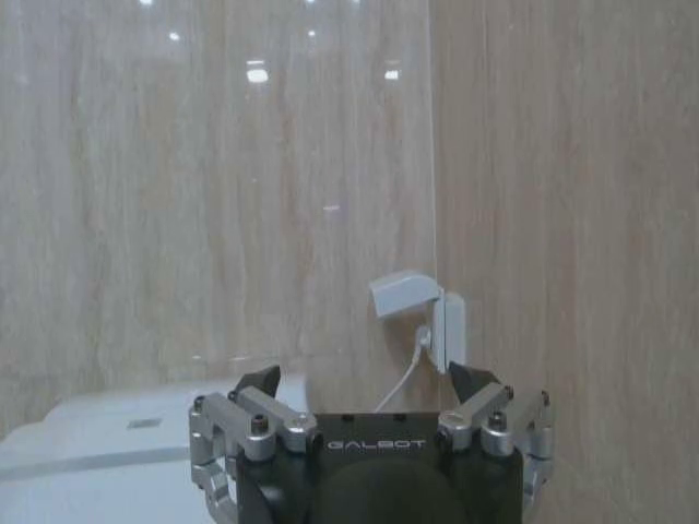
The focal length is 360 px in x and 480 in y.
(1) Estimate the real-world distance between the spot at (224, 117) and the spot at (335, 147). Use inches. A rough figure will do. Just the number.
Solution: 9
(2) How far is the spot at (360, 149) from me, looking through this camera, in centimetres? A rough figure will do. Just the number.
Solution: 70
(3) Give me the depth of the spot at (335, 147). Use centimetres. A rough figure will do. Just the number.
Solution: 70
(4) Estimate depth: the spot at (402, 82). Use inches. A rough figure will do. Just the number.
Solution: 28
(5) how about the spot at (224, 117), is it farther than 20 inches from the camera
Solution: Yes.
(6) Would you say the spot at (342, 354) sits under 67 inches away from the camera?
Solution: Yes.
